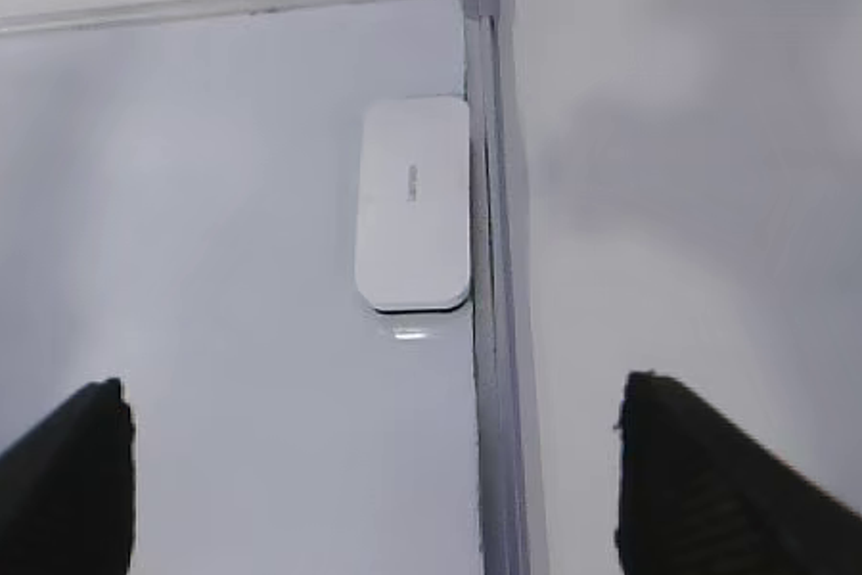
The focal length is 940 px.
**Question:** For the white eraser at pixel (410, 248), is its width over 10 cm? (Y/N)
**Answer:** N.

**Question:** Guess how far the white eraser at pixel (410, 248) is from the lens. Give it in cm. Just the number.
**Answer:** 48.7

